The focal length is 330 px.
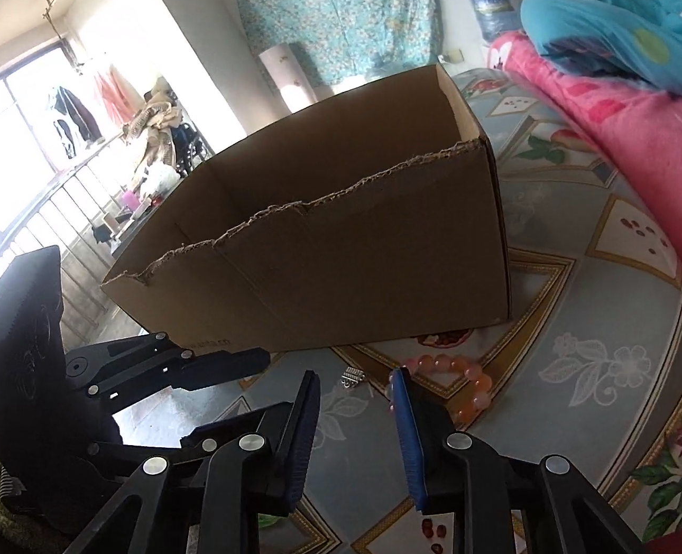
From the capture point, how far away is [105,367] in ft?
0.473

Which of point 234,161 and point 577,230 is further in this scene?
point 234,161

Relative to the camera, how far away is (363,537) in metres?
0.125

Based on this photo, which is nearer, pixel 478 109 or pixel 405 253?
pixel 405 253

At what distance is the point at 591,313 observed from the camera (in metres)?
0.136

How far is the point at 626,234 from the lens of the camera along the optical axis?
0.143 metres

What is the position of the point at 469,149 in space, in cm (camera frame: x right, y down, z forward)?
(4.7, -4.8, 10.7)

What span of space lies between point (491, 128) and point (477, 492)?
39.5 cm

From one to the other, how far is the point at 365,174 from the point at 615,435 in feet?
1.104

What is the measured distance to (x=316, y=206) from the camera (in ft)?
0.450

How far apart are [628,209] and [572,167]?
71 millimetres

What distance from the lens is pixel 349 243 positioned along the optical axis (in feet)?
0.495

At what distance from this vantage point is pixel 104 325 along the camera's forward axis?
1.909 m

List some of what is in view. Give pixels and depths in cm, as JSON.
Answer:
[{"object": "box", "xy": [350, 251], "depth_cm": 15.4}, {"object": "tablecloth", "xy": [614, 325], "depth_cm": 12.1}]

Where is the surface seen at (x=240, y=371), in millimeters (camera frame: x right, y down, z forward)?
(-60, 55, 180)

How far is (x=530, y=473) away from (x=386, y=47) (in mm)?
2255

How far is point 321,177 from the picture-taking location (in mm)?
370

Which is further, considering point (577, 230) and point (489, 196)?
point (577, 230)
